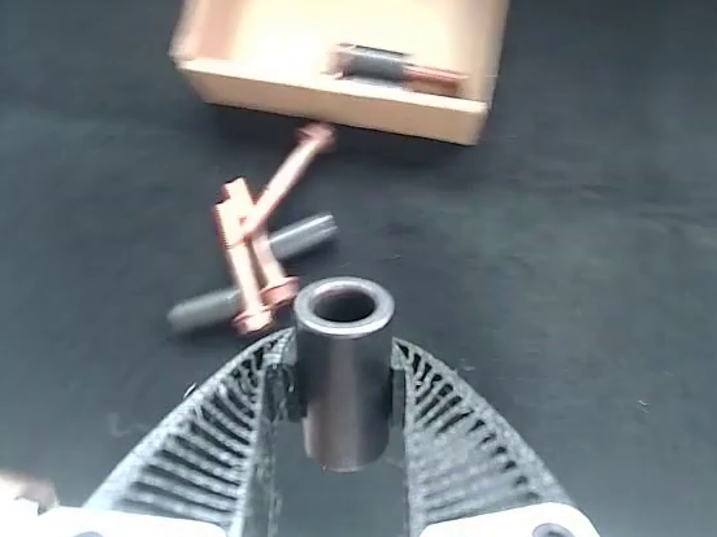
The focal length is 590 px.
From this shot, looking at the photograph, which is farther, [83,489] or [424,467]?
[83,489]

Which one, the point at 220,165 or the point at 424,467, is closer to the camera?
the point at 424,467

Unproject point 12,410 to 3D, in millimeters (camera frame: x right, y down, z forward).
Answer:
(-184, 76, 316)

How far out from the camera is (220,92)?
1.014ft

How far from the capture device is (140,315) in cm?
31.9

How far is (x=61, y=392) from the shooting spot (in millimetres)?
316

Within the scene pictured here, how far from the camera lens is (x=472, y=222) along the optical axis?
31.1 cm

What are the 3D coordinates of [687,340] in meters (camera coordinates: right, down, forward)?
(0.163, 0.036, 0.296)

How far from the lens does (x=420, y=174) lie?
1.048 ft

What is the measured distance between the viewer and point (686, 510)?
0.281 metres

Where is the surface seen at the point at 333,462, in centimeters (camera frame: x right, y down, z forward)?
(-0.5, 4.1, 12.5)

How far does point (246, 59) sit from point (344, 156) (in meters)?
0.078

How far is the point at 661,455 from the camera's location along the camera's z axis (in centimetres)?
28.7

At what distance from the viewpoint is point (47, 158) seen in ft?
1.108

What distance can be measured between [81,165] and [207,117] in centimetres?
7.6

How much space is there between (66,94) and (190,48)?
10.5cm

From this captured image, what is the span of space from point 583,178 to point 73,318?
282 mm

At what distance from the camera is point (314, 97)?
0.964ft

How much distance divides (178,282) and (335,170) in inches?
4.16

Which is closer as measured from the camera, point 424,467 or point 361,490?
point 424,467

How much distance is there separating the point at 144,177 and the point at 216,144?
0.142ft
